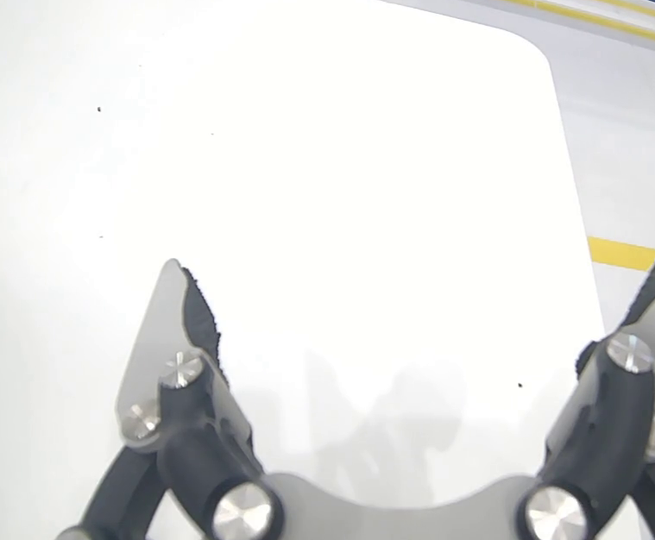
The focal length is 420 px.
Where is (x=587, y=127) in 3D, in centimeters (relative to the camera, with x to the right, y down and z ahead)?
(98.7, -54.6, 139.1)

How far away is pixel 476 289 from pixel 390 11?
30.1 centimetres

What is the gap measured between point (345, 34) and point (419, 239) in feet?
0.731

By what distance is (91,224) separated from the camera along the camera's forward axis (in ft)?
0.833

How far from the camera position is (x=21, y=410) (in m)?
0.203

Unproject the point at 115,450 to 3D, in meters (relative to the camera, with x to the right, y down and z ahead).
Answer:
(-0.088, 0.076, 0.193)

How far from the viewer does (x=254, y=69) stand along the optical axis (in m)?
0.327

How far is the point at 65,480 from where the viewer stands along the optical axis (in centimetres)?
18.9

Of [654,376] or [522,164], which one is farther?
[522,164]

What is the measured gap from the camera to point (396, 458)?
190 mm

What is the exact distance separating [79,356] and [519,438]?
21.3cm

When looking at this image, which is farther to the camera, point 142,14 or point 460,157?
point 142,14

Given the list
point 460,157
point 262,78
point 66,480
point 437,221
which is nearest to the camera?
point 66,480

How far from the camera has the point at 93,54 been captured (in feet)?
1.078

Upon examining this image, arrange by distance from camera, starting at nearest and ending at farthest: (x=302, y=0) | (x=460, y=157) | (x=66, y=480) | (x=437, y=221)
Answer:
(x=66, y=480), (x=437, y=221), (x=460, y=157), (x=302, y=0)

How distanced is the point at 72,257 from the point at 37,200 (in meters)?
0.050

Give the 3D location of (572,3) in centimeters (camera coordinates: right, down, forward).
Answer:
(122.9, -135.9, 179.4)

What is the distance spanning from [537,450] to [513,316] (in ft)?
0.235

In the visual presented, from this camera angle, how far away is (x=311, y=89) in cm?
31.9

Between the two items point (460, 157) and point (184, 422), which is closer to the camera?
point (184, 422)

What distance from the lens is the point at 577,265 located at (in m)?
0.244

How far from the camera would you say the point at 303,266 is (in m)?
0.241

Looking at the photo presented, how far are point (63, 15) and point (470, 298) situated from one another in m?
0.394
